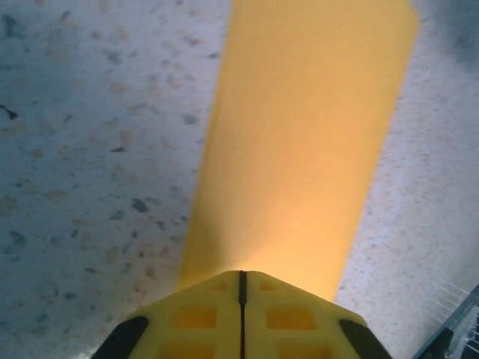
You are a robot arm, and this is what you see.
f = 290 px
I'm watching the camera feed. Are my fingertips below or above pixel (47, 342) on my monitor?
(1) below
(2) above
(2) above
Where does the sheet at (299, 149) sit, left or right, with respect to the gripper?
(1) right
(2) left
(1) right
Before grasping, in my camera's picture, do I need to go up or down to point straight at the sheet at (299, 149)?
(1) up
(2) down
(1) up
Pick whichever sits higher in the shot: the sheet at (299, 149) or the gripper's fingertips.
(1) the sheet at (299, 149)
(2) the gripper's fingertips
(1) the sheet at (299, 149)
